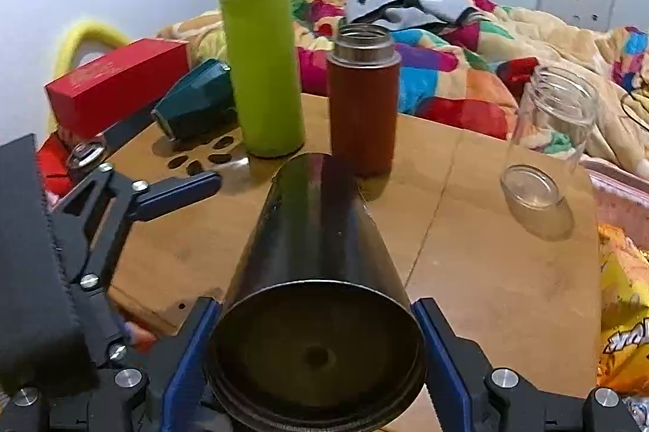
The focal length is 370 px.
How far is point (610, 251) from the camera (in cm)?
34.2
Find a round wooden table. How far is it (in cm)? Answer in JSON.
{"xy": [493, 271], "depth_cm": 25.9}
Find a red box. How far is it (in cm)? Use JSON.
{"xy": [117, 93], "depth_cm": 59.2}
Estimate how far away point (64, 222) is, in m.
0.168
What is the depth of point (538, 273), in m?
0.253
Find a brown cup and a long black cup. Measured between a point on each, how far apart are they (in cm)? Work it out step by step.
Brown cup: at (362, 97), depth ≈ 28.0 cm
Long black cup: at (313, 271), depth ≈ 9.7 cm
Offset in the image plane ≈ 11.4 cm
Depth offset = 28.0 - 9.7 = 18.3 cm
Total distance = √(offset in the image plane² + depth offset²) = √(11.4² + 18.3²) = 21.6 cm
